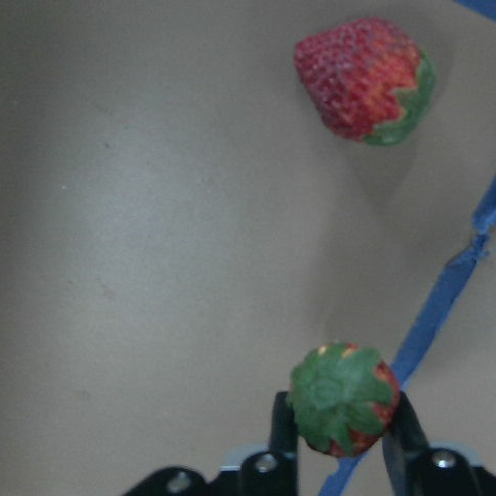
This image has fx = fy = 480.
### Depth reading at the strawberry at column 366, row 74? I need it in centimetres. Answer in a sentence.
It's about 11.8 cm away.

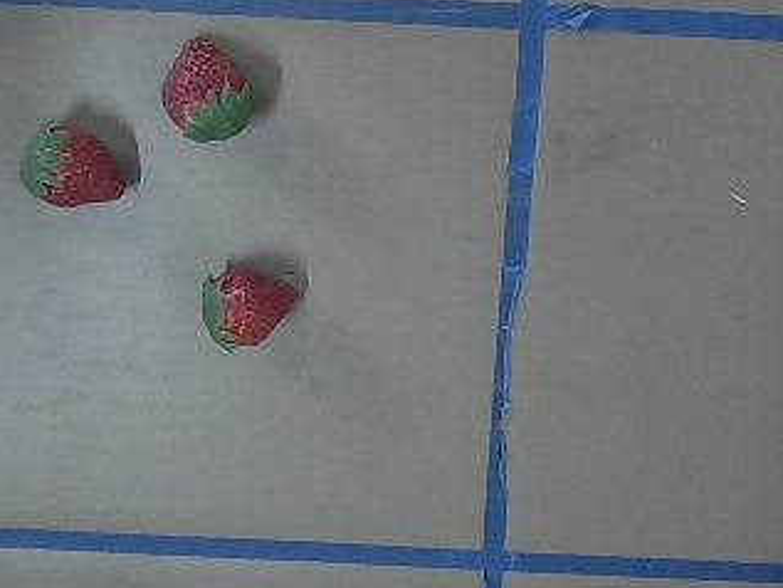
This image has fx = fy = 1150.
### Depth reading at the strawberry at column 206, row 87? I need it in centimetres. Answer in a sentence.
It's about 42.0 cm away.

